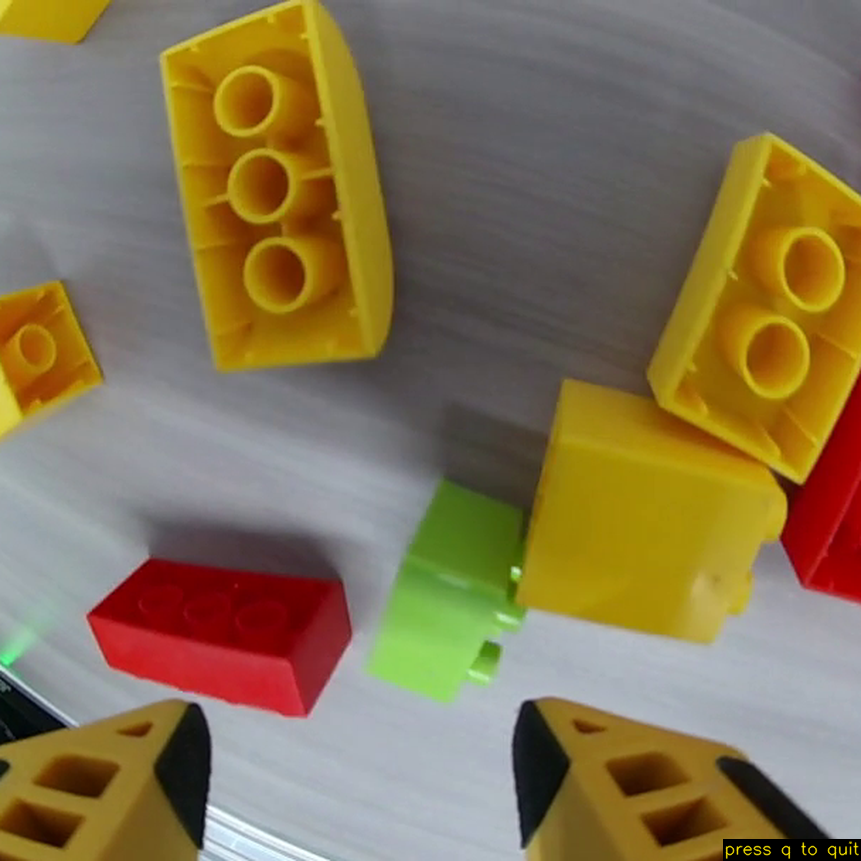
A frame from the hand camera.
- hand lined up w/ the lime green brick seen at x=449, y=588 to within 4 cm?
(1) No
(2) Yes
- (2)
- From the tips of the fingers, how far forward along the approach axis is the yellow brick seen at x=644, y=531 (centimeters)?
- 1.0 cm
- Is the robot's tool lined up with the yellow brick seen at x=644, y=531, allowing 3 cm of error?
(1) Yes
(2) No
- (2)
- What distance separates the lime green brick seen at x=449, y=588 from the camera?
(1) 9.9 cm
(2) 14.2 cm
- (1)
